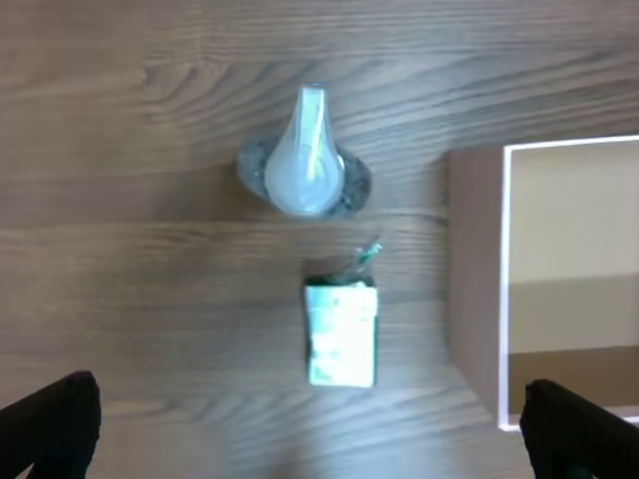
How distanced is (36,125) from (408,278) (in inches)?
13.04

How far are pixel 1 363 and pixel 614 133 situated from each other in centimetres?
56.3

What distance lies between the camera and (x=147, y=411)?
39.0cm

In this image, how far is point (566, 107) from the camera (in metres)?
0.352

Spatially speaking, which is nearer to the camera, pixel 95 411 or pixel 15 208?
pixel 95 411

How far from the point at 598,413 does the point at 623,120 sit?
1.207ft

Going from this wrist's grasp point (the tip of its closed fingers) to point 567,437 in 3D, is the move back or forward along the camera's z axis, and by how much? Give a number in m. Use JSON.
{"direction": "back", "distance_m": 0.017}

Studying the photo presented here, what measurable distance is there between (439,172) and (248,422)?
28.0 centimetres

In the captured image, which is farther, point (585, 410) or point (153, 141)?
point (153, 141)

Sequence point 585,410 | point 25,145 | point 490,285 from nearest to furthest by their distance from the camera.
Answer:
point 585,410 < point 490,285 < point 25,145

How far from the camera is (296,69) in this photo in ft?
1.122

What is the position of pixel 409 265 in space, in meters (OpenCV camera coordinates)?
(0.077, 0.022, 0.372)

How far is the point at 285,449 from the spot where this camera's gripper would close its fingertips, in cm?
34.6

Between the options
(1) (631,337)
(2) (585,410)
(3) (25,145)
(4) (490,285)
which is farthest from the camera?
(1) (631,337)

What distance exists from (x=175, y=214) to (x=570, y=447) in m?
0.332

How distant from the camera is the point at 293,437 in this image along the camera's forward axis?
398 mm

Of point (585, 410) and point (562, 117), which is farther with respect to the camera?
point (562, 117)

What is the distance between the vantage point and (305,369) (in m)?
0.386

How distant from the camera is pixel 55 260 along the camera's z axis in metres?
0.364

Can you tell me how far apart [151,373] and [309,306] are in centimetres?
16.0

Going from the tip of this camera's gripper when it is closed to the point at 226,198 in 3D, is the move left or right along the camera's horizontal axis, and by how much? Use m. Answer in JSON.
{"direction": "left", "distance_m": 0.075}

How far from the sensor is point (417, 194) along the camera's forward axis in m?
0.361

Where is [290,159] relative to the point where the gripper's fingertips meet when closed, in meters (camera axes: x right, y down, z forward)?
(-0.011, -0.069, 0.095)

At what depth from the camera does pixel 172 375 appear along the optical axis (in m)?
0.384

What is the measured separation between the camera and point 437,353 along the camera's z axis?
38.6 centimetres

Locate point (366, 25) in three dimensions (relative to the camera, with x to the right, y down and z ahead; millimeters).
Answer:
(37, -167, 338)

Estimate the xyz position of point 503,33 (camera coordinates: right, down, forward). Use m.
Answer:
(0.145, -0.162, 0.341)
